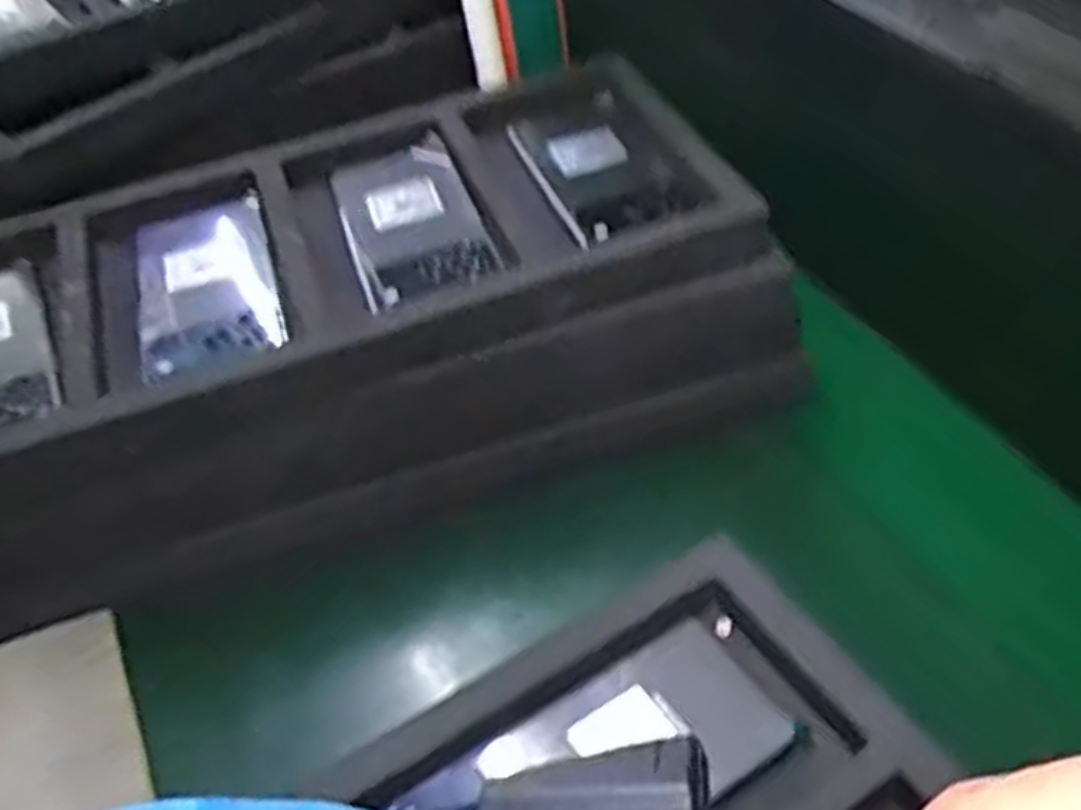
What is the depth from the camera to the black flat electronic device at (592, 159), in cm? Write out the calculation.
Opposite edges: (507, 126), (702, 196)
Physical size across the line of sight ≈ 12.5 cm
Size in pixels = √((702 − 507)² + (196 − 126)²) = 207 px
Focal length ≈ 1040 px
Depth = focal length × physical size ÷ size in pixels = 1040 × 12.5 ÷ 207 = 62.8 cm
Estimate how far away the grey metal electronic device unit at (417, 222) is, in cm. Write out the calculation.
Opposite edges: (382, 156), (439, 291)
Physical size across the line of sight ≈ 8.7 cm
Size in pixels = √((439 − 382)² + (291 − 156)²) = 147 px
Depth = focal length × physical size ÷ size in pixels = 1040 × 8.7 ÷ 147 = 61.6 cm
